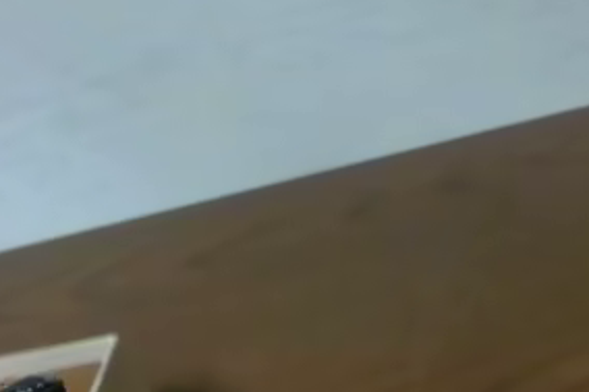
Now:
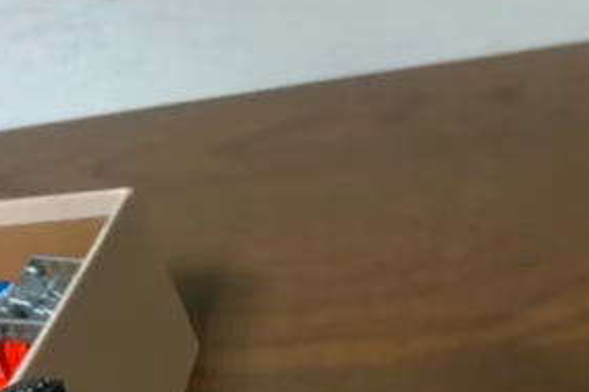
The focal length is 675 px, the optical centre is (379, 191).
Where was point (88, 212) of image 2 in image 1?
[79, 360]
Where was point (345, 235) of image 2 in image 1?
[318, 340]
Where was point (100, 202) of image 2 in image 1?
[90, 350]
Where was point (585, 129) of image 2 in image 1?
[531, 212]
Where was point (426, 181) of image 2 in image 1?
[389, 278]
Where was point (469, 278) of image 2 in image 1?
[435, 374]
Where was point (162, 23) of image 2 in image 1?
[128, 144]
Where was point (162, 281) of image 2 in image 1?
out of view
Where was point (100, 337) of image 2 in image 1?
out of view
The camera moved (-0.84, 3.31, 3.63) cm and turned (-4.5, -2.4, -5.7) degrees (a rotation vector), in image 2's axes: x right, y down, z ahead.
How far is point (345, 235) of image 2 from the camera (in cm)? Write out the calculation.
In image 1: (318, 340)
Lens distortion: small
Corrected for the turn = (318, 340) rotated by (4.5, 2.4, 5.7) degrees = (335, 280)
Parallax in y = 280 - 235 = 45 px
Pixels from centre = 280 - 191 = 89 px
Depth = (focal length * move down - pixels from centre * move ahead) / parallax = (675 * 3.31 - 89 * 3.63) / 45 = (2234.25 - 323.07) / 45 = 1911.18 / 45 = 42.5 cm
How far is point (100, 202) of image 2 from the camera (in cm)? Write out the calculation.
In image 1: (90, 350)
Lens distortion: small
Corrected for the turn = (90, 350) rotated by (4.5, 2.4, 5.7) degrees = (115, 266)
Parallax in y = 266 - 202 = 64 px
Pixels from centre = 266 - 191 = 75 px
Depth = (focal length * move down - pixels from centre * move ahead) / parallax = (675 * 3.31 - 75 * 3.63) / 64 = (2234.25 - 272.25) / 64 = 1962 / 64 = 30.7 cm
